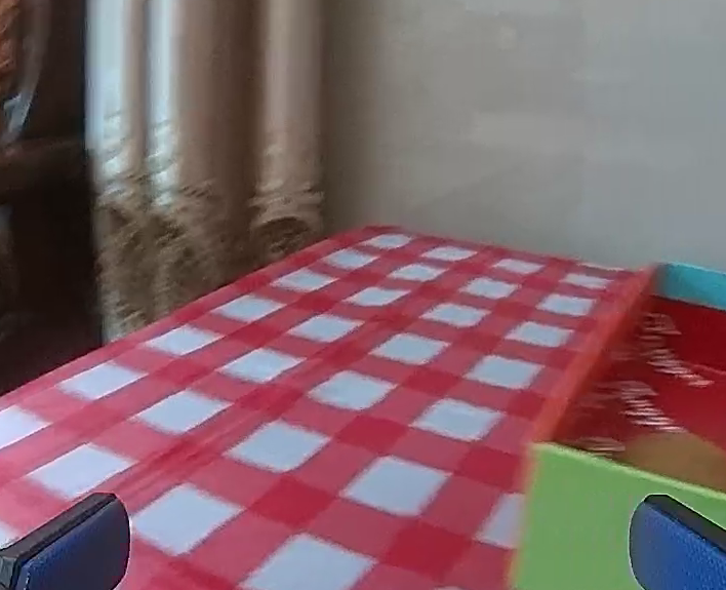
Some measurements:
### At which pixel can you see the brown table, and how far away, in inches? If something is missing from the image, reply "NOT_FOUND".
NOT_FOUND

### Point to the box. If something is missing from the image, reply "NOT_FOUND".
<588, 542>

